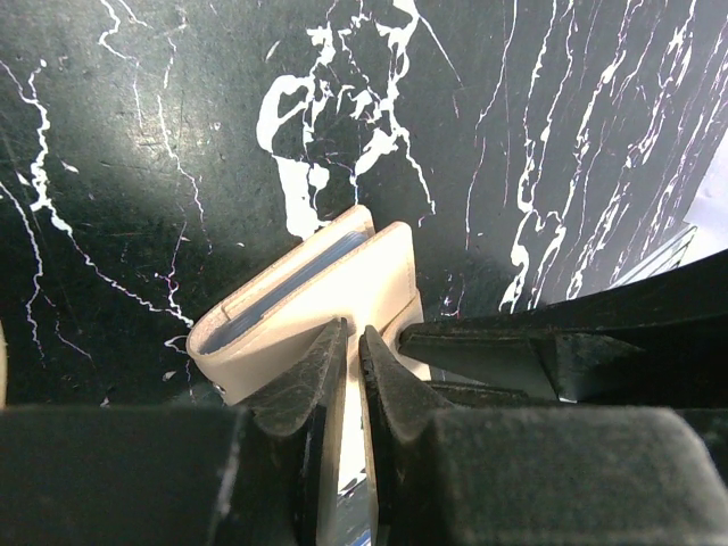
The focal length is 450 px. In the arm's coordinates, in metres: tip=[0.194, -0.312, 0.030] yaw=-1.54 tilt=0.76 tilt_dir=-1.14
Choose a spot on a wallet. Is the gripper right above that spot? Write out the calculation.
Wallet: pixel (349, 272)
Spot straight below the gripper: (348, 331)
Error right in the image ≈ 0.001 m
Error up in the image ≈ 0.023 m
Image right, in the arm's axes = (cos(yaw), sin(yaw)) = (cos(-1.54), sin(-1.54)) = (0.031, -1.000)
Image up, in the arm's axes = (-sin(yaw), cos(yaw)) = (1.000, 0.031)
Move = error right × image right + error up × image up = 0.001 × (0.031, -1.000) + 0.023 × (1.000, 0.031) = (0.023, 0.000) m
Target = tip + move = (0.194, -0.312) + (0.023, 0.000) = (0.217, -0.312) m
Length of the move = √(0.023² + 0.000²) = 0.023 m
Lined up (within 0.02 m)? 0.023 ≥ 0.02, so no
